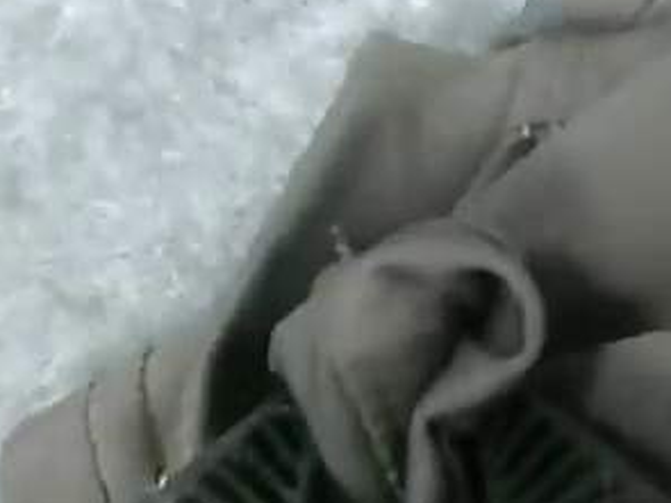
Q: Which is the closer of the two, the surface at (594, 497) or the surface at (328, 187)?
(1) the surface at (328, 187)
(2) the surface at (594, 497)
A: 2
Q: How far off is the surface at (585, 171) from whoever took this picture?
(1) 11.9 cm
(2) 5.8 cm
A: 1
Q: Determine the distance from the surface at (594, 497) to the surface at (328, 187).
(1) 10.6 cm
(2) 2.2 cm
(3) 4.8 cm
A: 3
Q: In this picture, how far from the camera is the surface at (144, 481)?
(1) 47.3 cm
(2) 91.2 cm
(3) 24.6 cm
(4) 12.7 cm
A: 4
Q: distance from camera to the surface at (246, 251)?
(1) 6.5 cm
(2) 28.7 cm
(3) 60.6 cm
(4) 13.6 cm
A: 4
